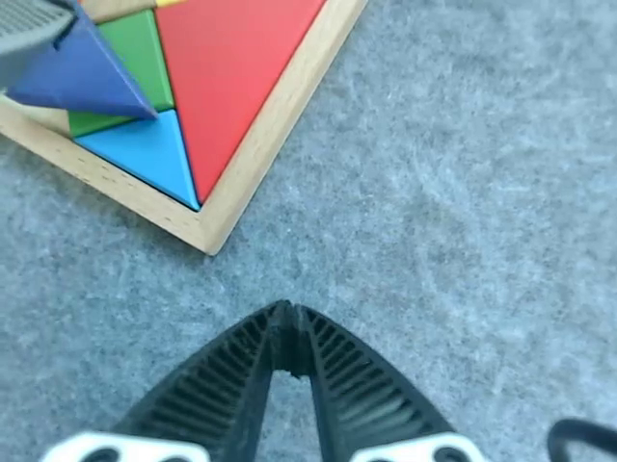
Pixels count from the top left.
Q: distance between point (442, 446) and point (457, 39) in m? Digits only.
0.126
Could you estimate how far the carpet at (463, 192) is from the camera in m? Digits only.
0.138
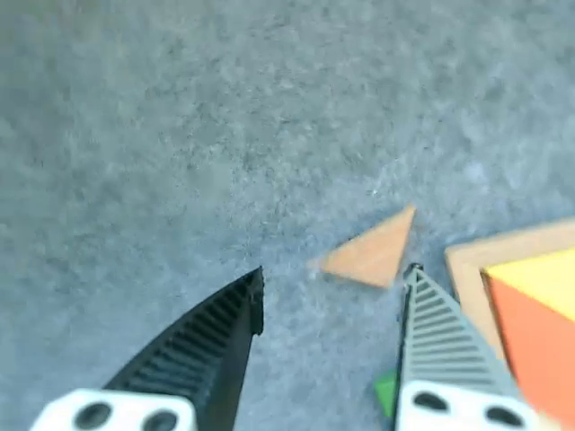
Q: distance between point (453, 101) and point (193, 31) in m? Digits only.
0.110
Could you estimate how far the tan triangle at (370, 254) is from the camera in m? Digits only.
0.168
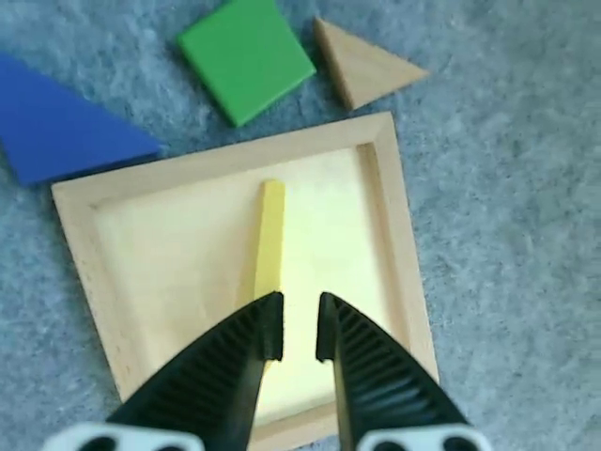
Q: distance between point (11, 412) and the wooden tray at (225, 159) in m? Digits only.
0.120
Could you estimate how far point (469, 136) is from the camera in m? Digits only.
0.176
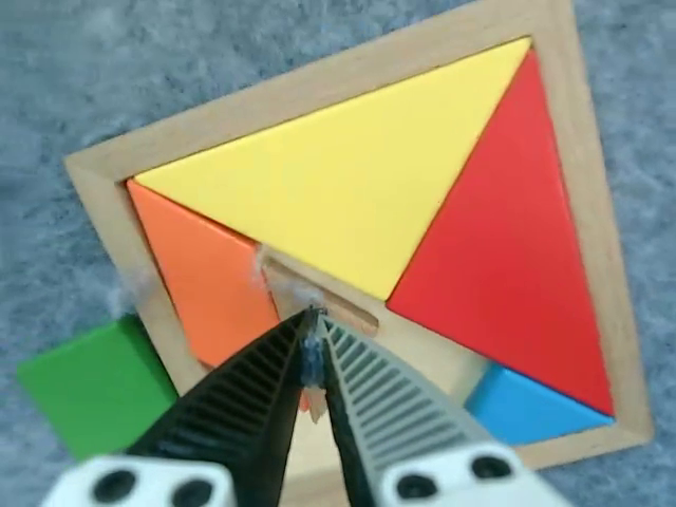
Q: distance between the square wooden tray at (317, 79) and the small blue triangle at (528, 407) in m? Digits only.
0.096
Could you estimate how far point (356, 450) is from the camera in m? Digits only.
0.082
